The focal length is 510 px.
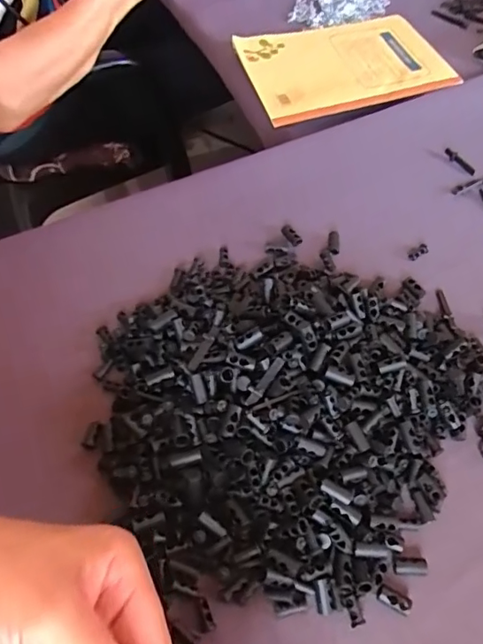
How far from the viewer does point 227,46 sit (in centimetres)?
56.1

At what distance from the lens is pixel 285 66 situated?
536 mm

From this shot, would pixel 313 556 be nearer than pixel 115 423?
Yes

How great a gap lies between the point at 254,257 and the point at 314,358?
0.392 feet

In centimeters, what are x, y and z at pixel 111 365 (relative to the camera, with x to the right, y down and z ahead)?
(-8.6, 2.9, 35.0)

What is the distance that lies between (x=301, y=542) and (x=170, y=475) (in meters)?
0.083

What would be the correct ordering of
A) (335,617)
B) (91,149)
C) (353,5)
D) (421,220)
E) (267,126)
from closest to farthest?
1. (335,617)
2. (421,220)
3. (267,126)
4. (353,5)
5. (91,149)

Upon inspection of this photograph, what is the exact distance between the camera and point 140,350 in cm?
34.3

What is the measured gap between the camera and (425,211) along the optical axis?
1.353ft

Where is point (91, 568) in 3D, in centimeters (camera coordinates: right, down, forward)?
(-6.0, 10.0, 21.6)

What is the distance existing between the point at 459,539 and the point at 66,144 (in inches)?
26.44

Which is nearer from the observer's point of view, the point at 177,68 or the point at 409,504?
the point at 409,504

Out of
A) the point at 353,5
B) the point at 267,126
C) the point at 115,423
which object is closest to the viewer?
the point at 115,423

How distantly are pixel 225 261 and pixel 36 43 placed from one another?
0.340m

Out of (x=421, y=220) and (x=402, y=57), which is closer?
(x=421, y=220)

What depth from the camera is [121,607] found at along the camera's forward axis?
22.1cm

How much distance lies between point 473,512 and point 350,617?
0.317 feet

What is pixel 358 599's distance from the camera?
27.9 centimetres

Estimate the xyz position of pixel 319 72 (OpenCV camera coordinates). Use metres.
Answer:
(0.084, -0.266, 0.524)

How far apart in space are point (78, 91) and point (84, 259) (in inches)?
12.18

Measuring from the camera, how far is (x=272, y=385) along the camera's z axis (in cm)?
30.5

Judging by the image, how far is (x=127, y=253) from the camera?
0.431 m

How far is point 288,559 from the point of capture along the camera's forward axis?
278 mm
